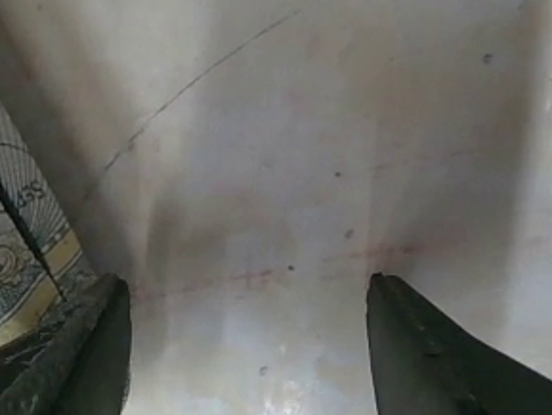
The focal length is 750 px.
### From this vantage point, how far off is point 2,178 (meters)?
Point 2,178 appears at a camera distance of 0.136 m.

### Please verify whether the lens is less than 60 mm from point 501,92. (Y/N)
N

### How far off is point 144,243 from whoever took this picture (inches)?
Point 144,243 appears at a camera distance of 6.3 in.

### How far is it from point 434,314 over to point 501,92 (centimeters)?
Point 434,314 and point 501,92 sit about 4.1 cm from each other.

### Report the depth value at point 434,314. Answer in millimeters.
From where the picture was taken, point 434,314 is about 119 mm away.

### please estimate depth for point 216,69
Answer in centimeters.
Point 216,69 sits 14.0 cm from the camera.

